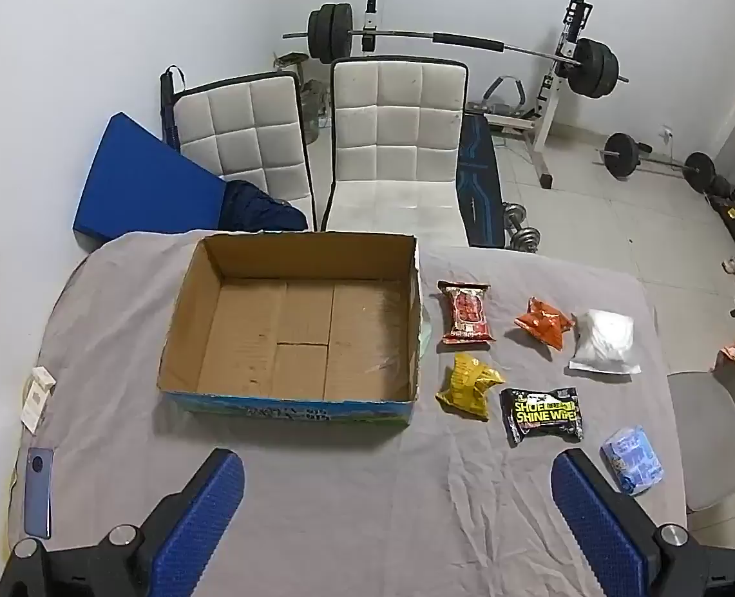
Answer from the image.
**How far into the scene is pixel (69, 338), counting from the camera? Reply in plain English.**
In camera coordinates, pixel (69, 338) has a depth of 560 millimetres.

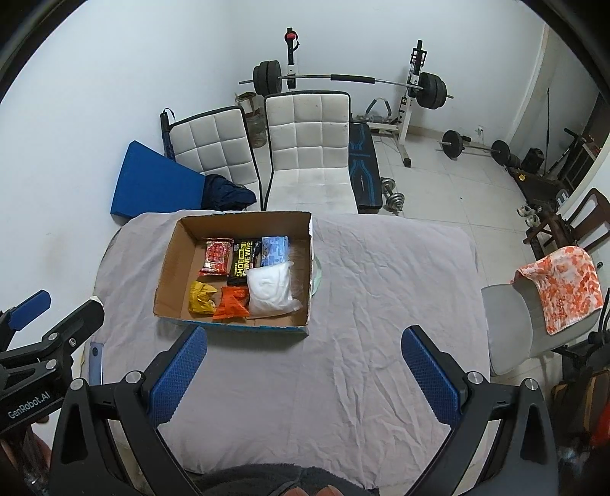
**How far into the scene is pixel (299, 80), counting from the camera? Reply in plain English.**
In camera coordinates, pixel (299, 80) has a depth of 1574 millimetres.

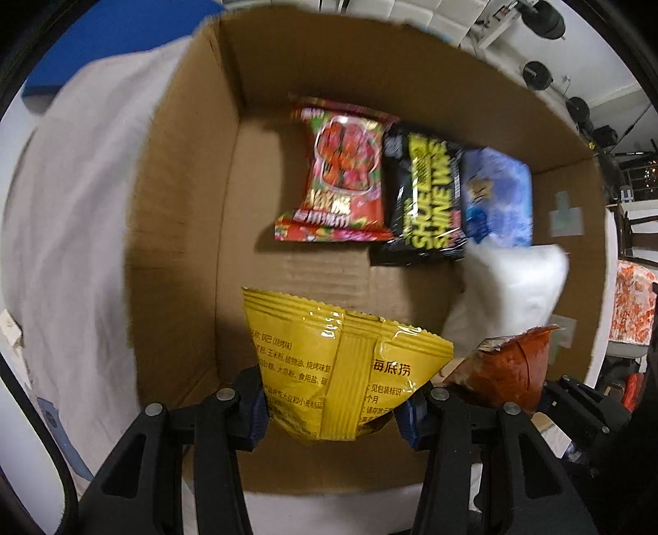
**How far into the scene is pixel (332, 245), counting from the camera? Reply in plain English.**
In camera coordinates, pixel (332, 245) has a depth of 188 millimetres.

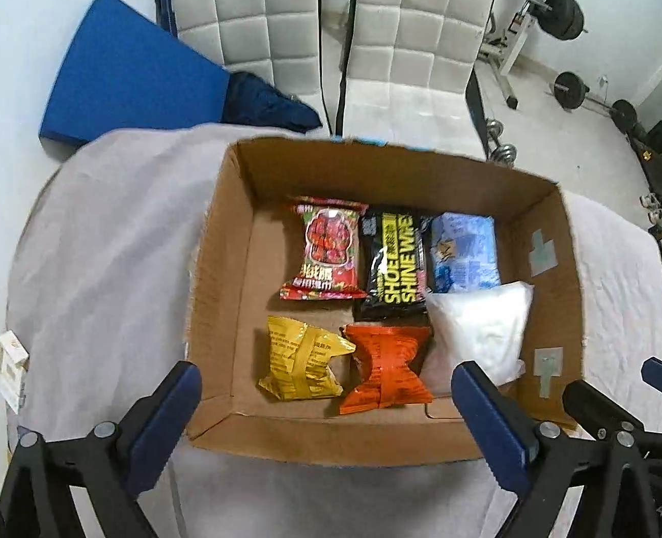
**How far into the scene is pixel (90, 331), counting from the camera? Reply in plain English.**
In camera coordinates, pixel (90, 331) has a depth of 274 millimetres.

